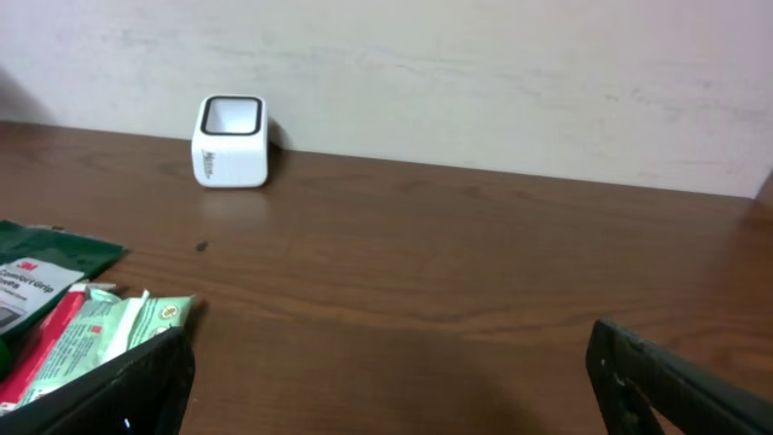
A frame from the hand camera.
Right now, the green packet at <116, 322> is 25.6 centimetres from the gripper tips.
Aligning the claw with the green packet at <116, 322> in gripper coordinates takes 18.5 centimetres to the left and 10.7 centimetres down.
